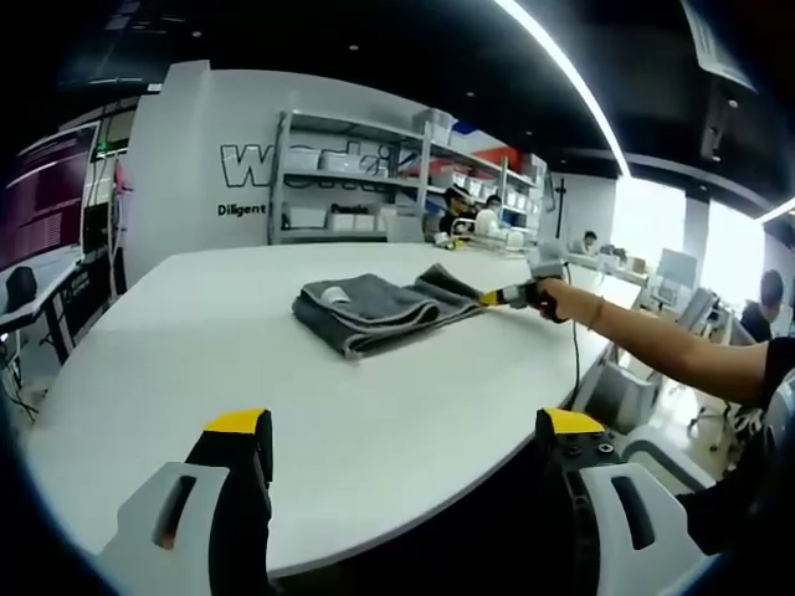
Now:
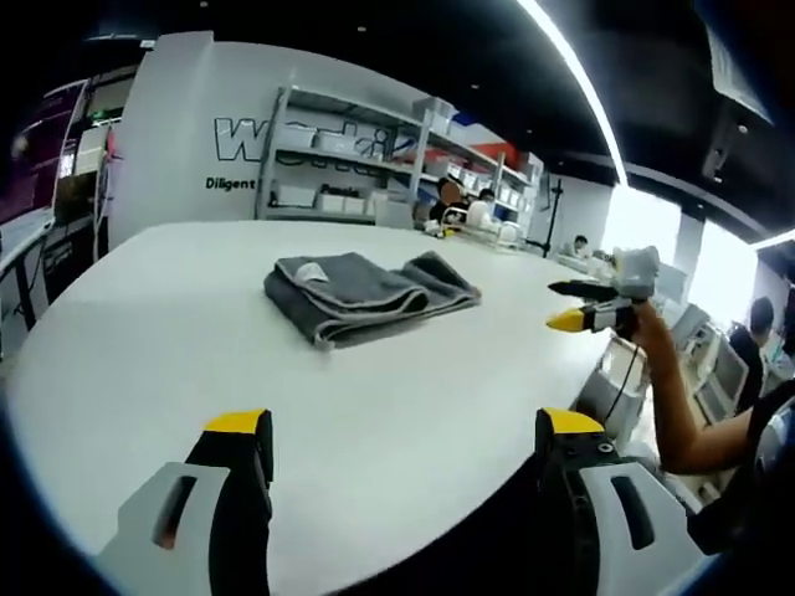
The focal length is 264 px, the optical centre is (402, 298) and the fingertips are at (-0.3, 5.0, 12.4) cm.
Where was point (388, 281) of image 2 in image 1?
[403, 297]
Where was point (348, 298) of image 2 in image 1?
[370, 315]
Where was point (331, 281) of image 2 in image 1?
[353, 301]
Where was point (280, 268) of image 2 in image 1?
[306, 293]
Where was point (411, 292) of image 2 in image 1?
[424, 305]
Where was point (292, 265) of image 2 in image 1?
[317, 289]
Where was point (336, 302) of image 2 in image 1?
[360, 319]
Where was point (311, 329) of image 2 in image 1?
[340, 343]
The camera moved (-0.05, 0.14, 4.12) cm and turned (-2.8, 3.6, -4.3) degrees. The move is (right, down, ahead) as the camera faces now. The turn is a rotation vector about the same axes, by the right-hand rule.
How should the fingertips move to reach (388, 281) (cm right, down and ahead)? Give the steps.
In image 1: (403, 297)
Lens distortion: small
With the camera's turn undone = (403, 297) rotated by (2.8, -3.6, 4.3) degrees = (387, 284)
Parallax in y = 284 - 281 = 3 px, too small to triangulate
Depth by eye ~ 35.4 cm
Right of the camera = (x - centre x) * depth / focal length = (388 - 402) * 35.4 / 264 = -1.9 cm
Down from the camera = (y - centre y) * depth / focal length = (281 - 298) * 35.4 / 264 = -2.3 cm
Offset = (right, down, depth) - fingertips = (-1.9, -2.3, 35.4) - (-0.3, 5.0, 12.4) = (-1.6, -7.3, 23.0) cm
Between the fingers? no
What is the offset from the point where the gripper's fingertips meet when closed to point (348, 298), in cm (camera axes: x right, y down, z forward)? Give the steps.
In image 1: (370, 315)
Lens distortion: small
With the camera's turn undone = (370, 315) rotated by (2.8, -3.6, 4.3) degrees = (352, 299)
Parallax in x = 352 - 348 = 4 px, too small to triangulate
Depth by eye ~ 28.4 cm
Right of the camera = (x - centre x) * depth / focal length = (348 - 402) * 28.4 / 264 = -5.8 cm
Down from the camera = (y - centre y) * depth / focal length = (298 - 298) * 28.4 / 264 = 0.0 cm
Offset = (right, down, depth) - fingertips = (-5.8, 0.0, 28.4) - (-0.3, 5.0, 12.4) = (-5.5, -5.0, 16.0) cm
Between the fingers? no
